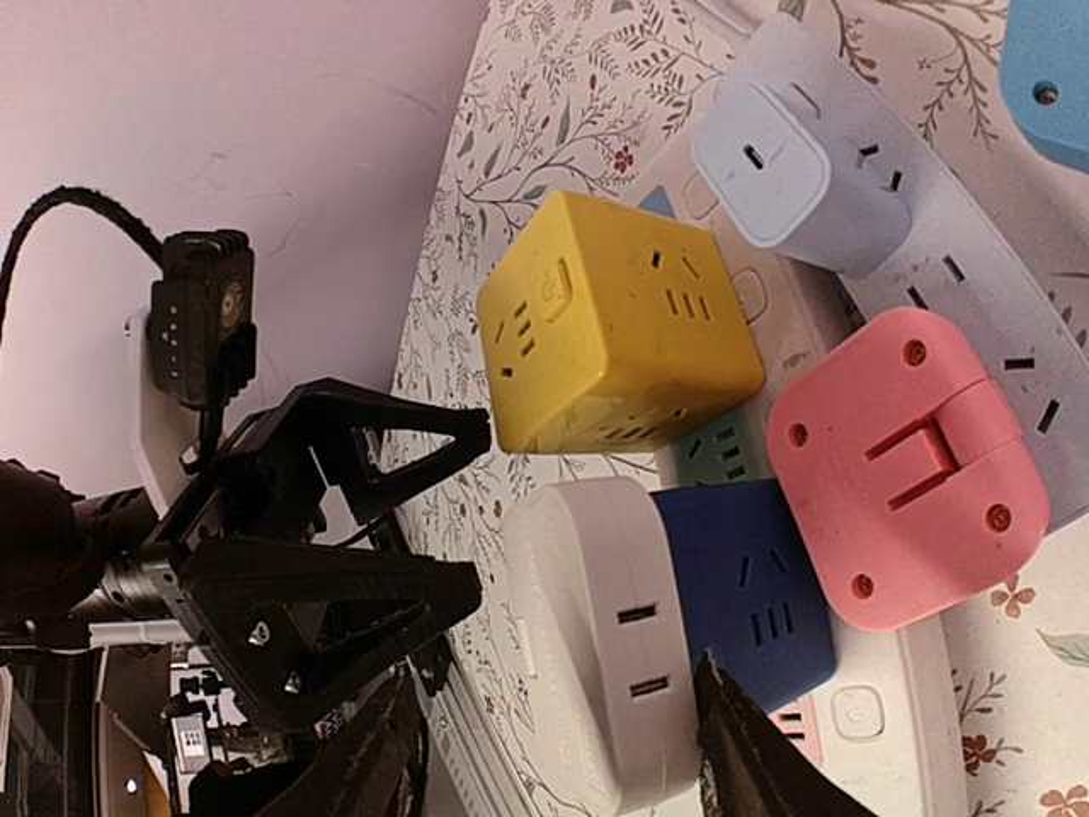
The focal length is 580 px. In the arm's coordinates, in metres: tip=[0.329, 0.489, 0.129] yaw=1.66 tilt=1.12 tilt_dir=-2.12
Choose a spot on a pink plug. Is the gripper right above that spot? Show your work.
Pink plug: pixel (912, 485)
Spot straight below the gripper: (737, 648)
Gap right in the picture ≈ 0.032 m
Gap up in the picture ≈ 0.034 m
Picture right, in the arm's axes = (cos(yaw), sin(yaw)) = (cos(1.66), sin(1.66)) = (-0.089, 0.996)
Picture up, in the arm's axes = (-sin(yaw), cos(yaw)) = (-0.996, -0.089)
Move = gap right × picture right + gap up × picture up = 0.032 × (-0.089, 0.996) + 0.034 × (-0.996, -0.089) = (-0.037, 0.029) m
Target = tip + move = (0.329, 0.489) + (-0.037, 0.029) = (0.292, 0.518) m
Distance to move = √((-0.037)² + 0.029²) = 0.047 m
Lined up (within 0.02 m)? 0.047 ≥ 0.02, so no
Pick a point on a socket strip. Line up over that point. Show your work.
Socket strip: pixel (955, 268)
Spot straight below the gripper: (737, 648)
Gap right in the picture ≈ 0.043 m
Gap up in the picture ≈ 0.085 m
Picture right, in the arm's axes = (cos(yaw), sin(yaw)) = (cos(1.66), sin(1.66)) = (-0.089, 0.996)
Picture up, in the arm's axes = (-sin(yaw), cos(yaw)) = (-0.996, -0.089)
Move = gap right × picture right + gap up × picture up = 0.043 × (-0.089, 0.996) + 0.085 × (-0.996, -0.089) = (-0.088, 0.035) m
Target = tip + move = (0.329, 0.489) + (-0.088, 0.035) = (0.241, 0.524) m
Distance to move = √((-0.088)² + 0.035²) = 0.095 m
Already lined up (within 0.02 m)? 0.095 ≥ 0.02, so no
